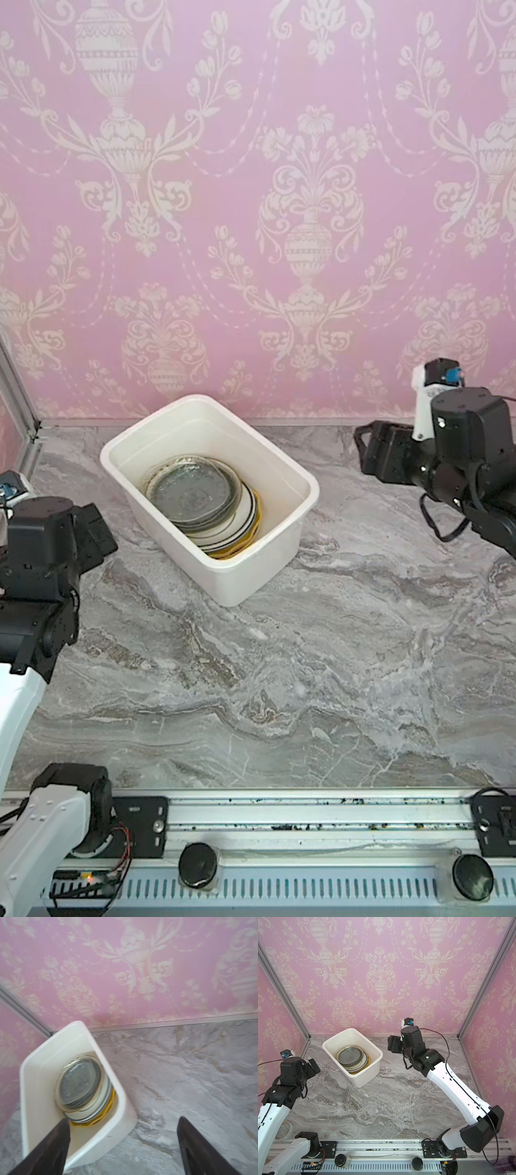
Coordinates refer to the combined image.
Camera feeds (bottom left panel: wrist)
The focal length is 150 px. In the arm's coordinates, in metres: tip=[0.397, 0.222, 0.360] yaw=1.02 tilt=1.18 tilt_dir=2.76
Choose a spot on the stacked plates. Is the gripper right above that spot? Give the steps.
Stacked plates: pixel (80, 1084)
Going straight down, the gripper lands at: (175, 1155)
Offset right in the picture ≈ -0.257 m
Offset up in the picture ≈ 0.180 m
Picture right, in the arm's axes = (cos(yaw), sin(yaw)) = (cos(1.02), sin(1.02)) = (0.523, 0.852)
Picture up, in the arm's axes = (-sin(yaw), cos(yaw)) = (-0.852, 0.523)
Move = offset right × picture right + offset up × picture up = -0.257 × (0.523, 0.852) + 0.180 × (-0.852, 0.523) = (-0.288, -0.125) m
New position = tip + move = (0.397, 0.222) + (-0.288, -0.125) = (0.109, 0.097) m
Distance to move = √((-0.288)² + (-0.125)²) = 0.314 m
Lined up (within 0.02 m)? 0.314 ≥ 0.02, so no
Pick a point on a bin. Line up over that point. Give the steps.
Bin: pixel (22, 1078)
Going straight down, the gripper lands at: (175, 1155)
Offset right in the picture ≈ -0.365 m
Offset up in the picture ≈ 0.167 m
Picture right, in the arm's axes = (cos(yaw), sin(yaw)) = (cos(1.02), sin(1.02)) = (0.523, 0.852)
Picture up, in the arm's axes = (-sin(yaw), cos(yaw)) = (-0.852, 0.523)
Move = offset right × picture right + offset up × picture up = -0.365 × (0.523, 0.852) + 0.167 × (-0.852, 0.523) = (-0.333, -0.224) m
New position = tip + move = (0.397, 0.222) + (-0.333, -0.224) = (0.064, -0.002) m
Distance to move = √((-0.333)² + (-0.224)²) = 0.401 m
Lined up before moving (within 0.02 m)? 0.401 ≥ 0.02, so no
